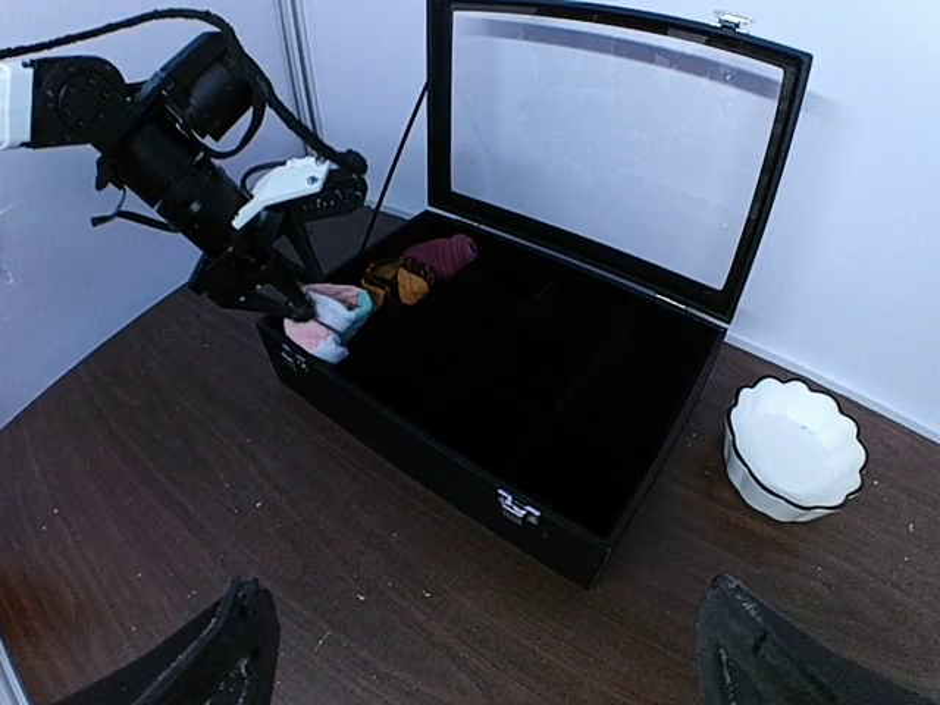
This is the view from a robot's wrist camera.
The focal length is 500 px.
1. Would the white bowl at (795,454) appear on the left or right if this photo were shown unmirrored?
right
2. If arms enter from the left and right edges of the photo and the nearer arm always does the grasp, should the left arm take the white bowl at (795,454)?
no
